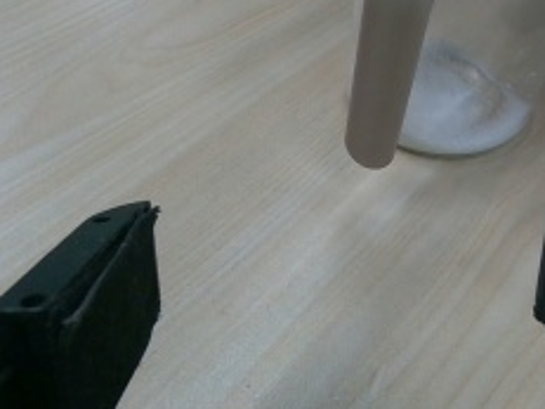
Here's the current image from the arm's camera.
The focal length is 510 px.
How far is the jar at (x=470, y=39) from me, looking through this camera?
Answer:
Approximately 15.8 centimetres.
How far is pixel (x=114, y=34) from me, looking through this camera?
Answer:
Approximately 25.9 centimetres.
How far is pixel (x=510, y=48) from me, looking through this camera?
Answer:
Approximately 16.2 centimetres.
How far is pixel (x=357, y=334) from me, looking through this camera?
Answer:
Approximately 15.6 centimetres.
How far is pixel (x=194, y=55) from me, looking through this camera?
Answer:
Approximately 24.7 centimetres.
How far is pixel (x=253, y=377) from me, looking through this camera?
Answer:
Approximately 14.9 centimetres.
